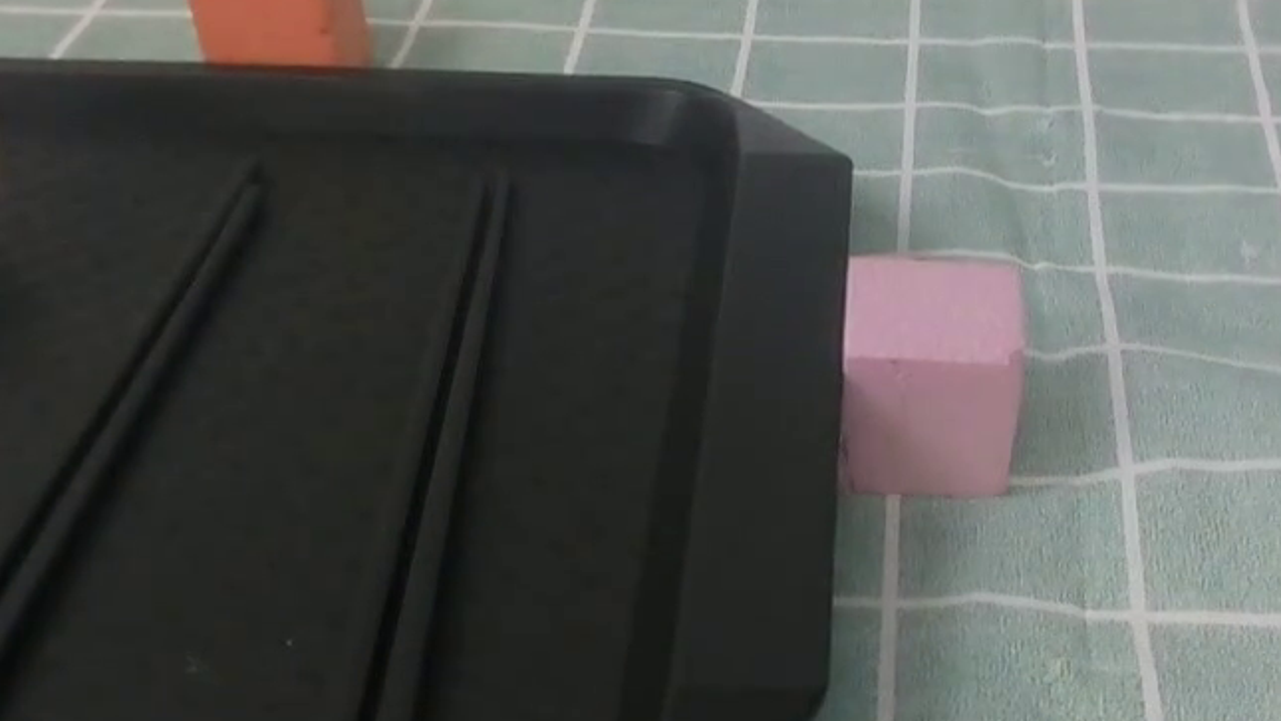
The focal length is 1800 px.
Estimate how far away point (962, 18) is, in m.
0.53
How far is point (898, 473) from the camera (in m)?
0.36
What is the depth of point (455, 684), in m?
0.32
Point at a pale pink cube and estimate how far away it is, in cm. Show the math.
Pixel: (936, 348)
Endpoints: (928, 495), (938, 261)
Span in the image = sqrt((938 - 928)^2 + (495 - 261)^2) = 234 px
Physical span ≈ 4.8 cm
Distance = focal length * physical span / span in the image = 1800 * 4.8 / 234 = 36.9 cm
